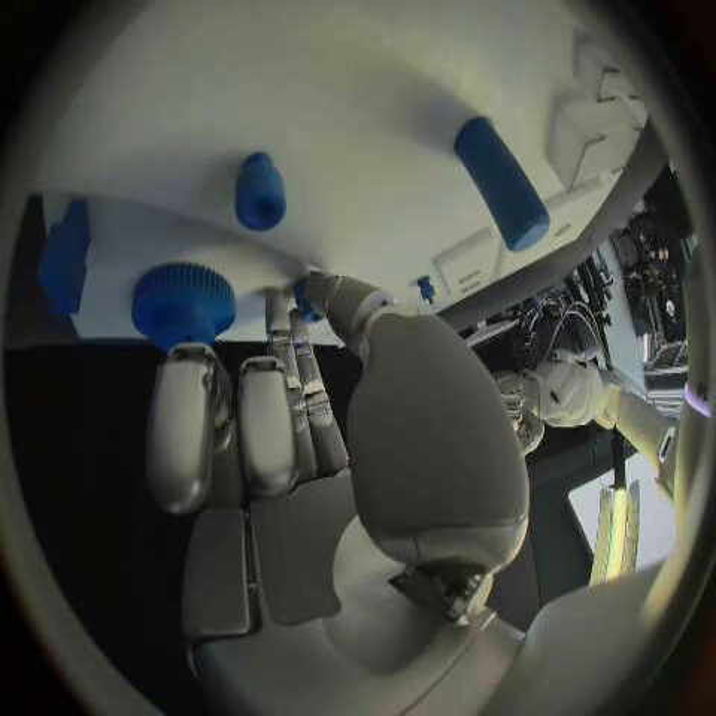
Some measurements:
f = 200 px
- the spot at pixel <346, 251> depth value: 10.6cm
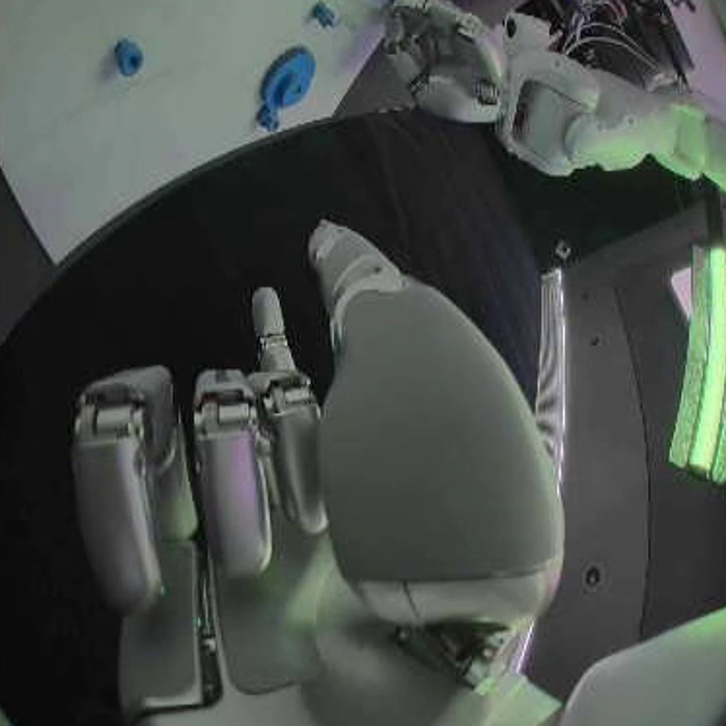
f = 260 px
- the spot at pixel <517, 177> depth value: 204.5cm
